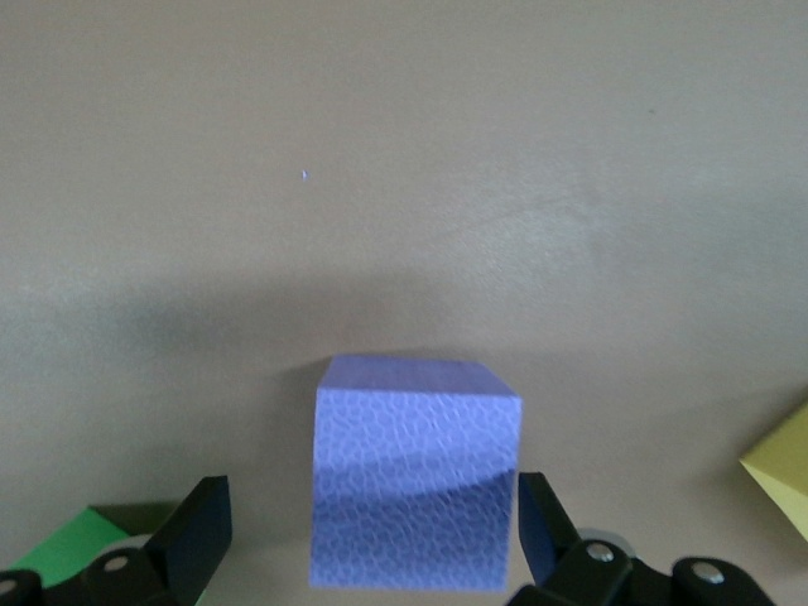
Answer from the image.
Question: Straight-line distance, gripper fingertips to the purple block @ x=417, y=436, in cm? No need to be exact. Digits only.
Answer: 3

Question: Straight-line distance, gripper fingertips to the yellow block @ x=775, y=461, in cm? No need to be exact. Digits only.
Answer: 17

